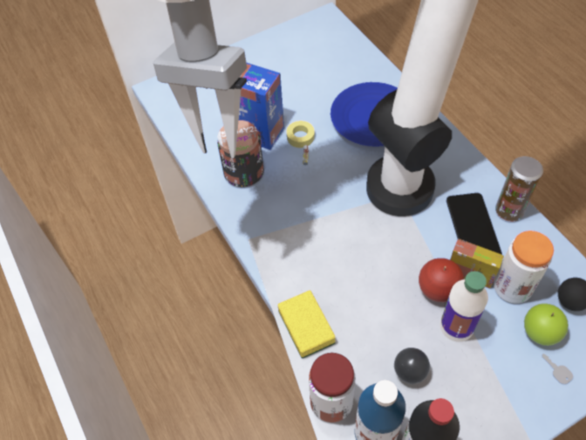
In the real scene, the bottle @ (432, 422) and the key @ (559, 371) are separated by 13.0 in, point to point.
Measured from the camera, the key @ (559, 371) is 40.7 in away.
The scene depth at the bottle @ (432, 422) is 32.3 in.
Measured from the camera, the farther of the spot at (433, 417) and the spot at (193, 192) is the spot at (193, 192).
Seen from the camera, the spot at (509, 157) lies at a depth of 83.3 in.
The spot at (303, 315) lies at a distance from the spot at (193, 192) of about 33.1 in.
